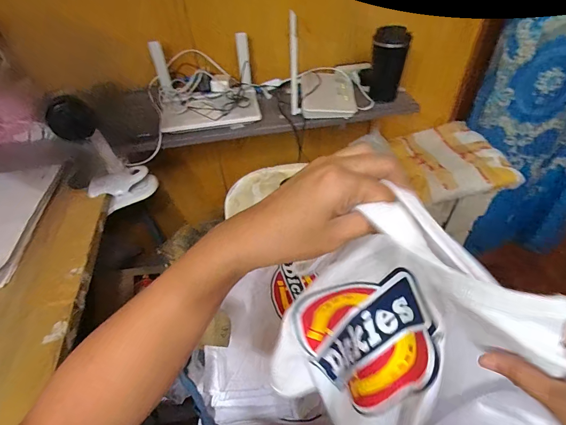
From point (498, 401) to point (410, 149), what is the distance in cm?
82.1

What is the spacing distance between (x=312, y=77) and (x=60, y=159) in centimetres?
64.5

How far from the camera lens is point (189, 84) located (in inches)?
32.14

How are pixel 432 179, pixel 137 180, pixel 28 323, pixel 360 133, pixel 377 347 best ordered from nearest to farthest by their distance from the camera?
pixel 377 347
pixel 28 323
pixel 137 180
pixel 432 179
pixel 360 133

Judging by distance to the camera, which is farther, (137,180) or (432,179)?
(432,179)

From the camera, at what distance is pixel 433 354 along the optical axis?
0.806 feet

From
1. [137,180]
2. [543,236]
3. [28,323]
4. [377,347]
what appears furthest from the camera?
[543,236]

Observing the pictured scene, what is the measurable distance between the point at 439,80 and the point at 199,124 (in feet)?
2.42

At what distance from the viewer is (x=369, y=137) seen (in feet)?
3.39

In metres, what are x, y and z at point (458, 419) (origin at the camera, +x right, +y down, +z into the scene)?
(0.189, 0.224, 0.348)

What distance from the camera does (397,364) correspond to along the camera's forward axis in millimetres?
285

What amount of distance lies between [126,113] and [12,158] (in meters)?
0.35

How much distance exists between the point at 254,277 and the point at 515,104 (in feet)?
3.33

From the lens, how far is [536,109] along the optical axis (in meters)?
1.06

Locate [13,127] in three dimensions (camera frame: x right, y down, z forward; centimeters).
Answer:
(-71.2, -22.5, 85.3)

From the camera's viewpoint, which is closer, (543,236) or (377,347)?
(377,347)

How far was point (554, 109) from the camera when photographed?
3.440ft

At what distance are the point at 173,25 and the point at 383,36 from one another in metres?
0.49

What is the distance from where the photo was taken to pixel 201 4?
0.78 metres

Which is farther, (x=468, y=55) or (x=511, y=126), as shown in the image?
(x=511, y=126)

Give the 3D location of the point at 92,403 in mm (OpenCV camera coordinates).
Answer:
(-123, 124, 210)

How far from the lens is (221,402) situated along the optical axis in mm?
686

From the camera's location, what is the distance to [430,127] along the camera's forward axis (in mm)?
1073
